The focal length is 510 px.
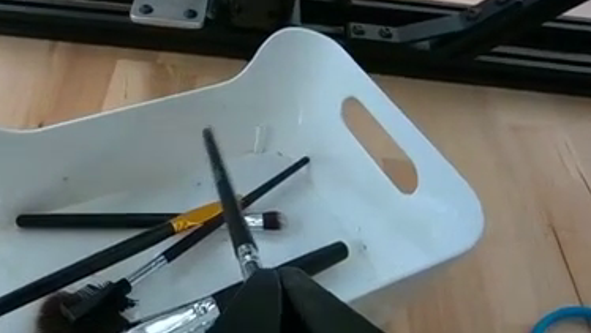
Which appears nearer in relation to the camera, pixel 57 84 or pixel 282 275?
pixel 282 275

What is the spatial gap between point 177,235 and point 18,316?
80 millimetres

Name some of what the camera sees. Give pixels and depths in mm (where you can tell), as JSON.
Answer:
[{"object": "bin", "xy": [38, 147], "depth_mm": 222}, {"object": "thin dark brush", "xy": [226, 194]}]

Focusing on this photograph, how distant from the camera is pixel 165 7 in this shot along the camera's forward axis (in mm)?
351

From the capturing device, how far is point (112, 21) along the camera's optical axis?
0.341 metres

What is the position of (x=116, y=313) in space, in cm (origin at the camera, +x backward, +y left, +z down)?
(-21.3, 7.9, 6.4)

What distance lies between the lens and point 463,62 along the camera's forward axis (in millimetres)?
375

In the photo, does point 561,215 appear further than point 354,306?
Yes

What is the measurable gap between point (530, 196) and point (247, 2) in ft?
0.699

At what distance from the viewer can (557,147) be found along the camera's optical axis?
0.359m

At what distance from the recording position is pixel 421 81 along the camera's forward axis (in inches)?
15.03

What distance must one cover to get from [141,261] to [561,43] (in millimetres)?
360

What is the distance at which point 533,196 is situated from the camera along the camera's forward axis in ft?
1.066

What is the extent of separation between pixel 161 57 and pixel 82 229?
0.501 ft

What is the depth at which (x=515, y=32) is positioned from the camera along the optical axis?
35.5 cm

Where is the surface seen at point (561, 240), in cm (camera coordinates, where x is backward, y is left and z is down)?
(-30.6, -14.9, 4.3)

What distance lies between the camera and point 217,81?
1.134ft

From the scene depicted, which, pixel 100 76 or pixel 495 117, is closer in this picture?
pixel 100 76
